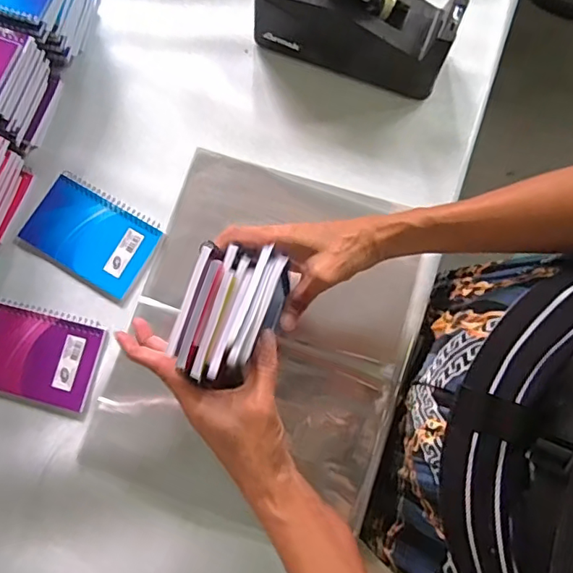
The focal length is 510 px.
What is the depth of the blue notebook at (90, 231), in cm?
52.7
